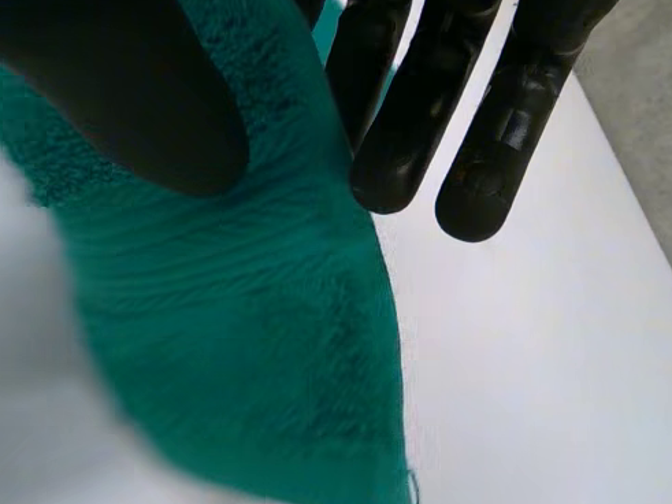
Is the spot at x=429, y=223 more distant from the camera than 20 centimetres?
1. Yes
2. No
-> 1
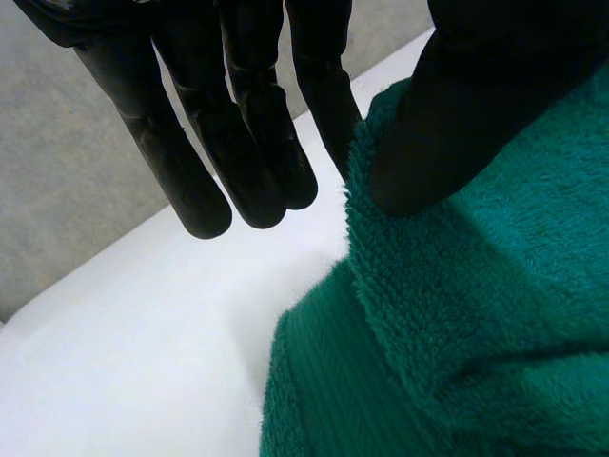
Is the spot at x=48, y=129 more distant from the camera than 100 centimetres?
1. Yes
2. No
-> 2
